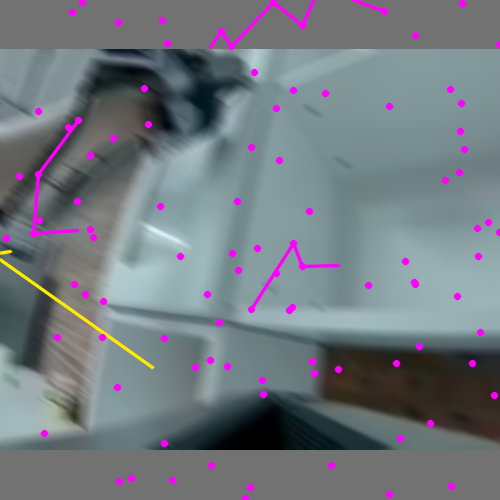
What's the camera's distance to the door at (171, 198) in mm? Approximately 395 millimetres.
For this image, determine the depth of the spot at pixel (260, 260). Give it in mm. About 285 millimetres.
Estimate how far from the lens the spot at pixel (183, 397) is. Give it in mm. Somewhere near 491 millimetres.
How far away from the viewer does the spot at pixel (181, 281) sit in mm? Estimated at 271 millimetres.
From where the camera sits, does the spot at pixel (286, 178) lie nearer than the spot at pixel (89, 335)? yep
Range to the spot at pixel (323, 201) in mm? Maybe 447 millimetres.
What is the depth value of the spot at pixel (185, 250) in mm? 288 millimetres.
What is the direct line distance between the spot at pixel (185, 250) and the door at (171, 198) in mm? I'd say 142 millimetres.
